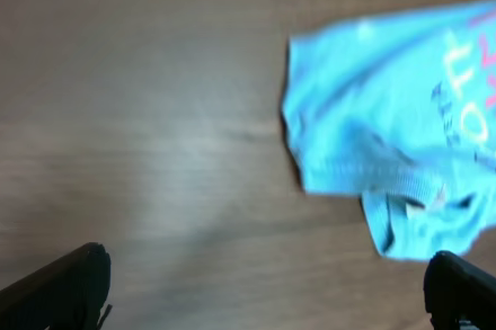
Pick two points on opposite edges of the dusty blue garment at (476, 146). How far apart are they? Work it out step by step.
Real size ≈ 19.6 cm
Endpoints: (449, 6), (492, 225)
Size in the image = √((492 − 449)² + (225 − 6)²) = 223 px
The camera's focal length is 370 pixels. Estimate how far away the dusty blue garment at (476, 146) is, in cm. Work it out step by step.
Distance = focal length × real size / size in the image = 370 × 19.6 / 223 = 32.5 cm
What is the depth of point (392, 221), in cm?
27.7
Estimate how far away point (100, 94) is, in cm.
21.4
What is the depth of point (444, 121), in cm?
30.4
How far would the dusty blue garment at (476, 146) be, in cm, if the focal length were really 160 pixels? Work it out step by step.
Distance = focal length × real size / size in the image = 160 × 19.6 / 223 = 14.1 cm
